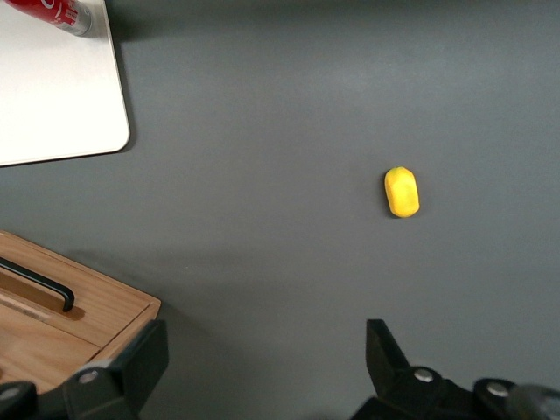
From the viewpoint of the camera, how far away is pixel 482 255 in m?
0.582

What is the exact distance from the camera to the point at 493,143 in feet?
1.786

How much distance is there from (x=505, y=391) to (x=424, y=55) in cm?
54.9

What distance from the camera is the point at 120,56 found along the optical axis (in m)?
0.550

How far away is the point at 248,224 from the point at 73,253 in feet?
1.111

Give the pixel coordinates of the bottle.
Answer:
(54, 12)

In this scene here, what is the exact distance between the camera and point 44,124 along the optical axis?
578 millimetres

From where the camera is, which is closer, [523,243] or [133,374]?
[133,374]

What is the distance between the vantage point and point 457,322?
61.0 cm

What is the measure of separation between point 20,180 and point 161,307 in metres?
0.342

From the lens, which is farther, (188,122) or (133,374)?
(188,122)

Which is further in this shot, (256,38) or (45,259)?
(45,259)

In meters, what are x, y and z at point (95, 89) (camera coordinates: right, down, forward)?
(-0.316, -0.203, 0.561)

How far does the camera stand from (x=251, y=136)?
0.564 m

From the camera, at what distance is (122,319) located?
21.18 inches

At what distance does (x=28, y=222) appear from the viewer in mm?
618

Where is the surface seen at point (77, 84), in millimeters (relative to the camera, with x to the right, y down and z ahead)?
(-347, -212, 561)

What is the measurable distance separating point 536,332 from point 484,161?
332 millimetres
